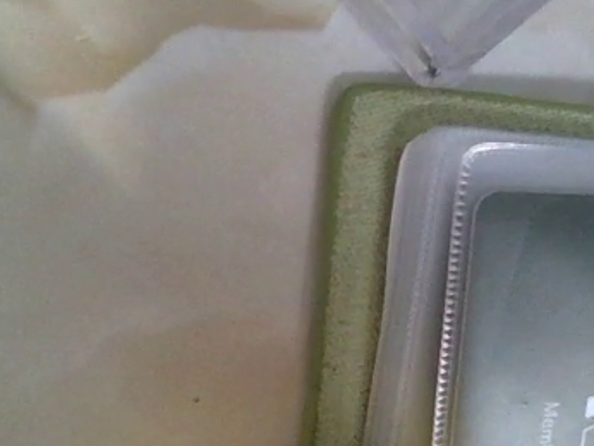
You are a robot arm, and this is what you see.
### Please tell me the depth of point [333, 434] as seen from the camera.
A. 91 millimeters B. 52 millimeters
A

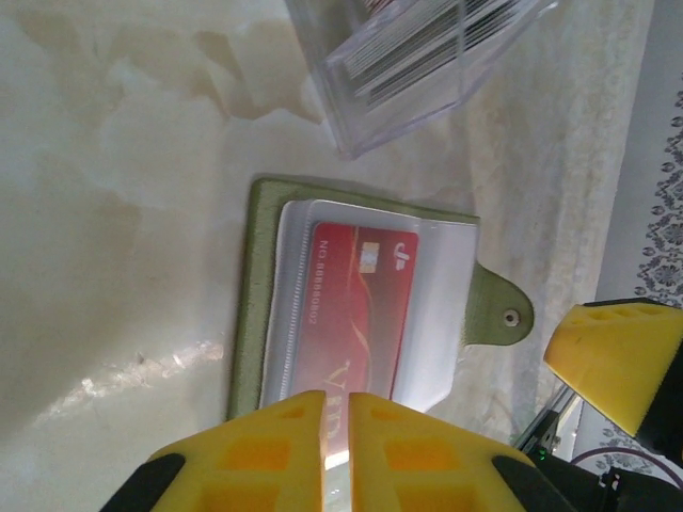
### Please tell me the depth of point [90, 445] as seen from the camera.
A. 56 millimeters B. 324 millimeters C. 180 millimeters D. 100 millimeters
D

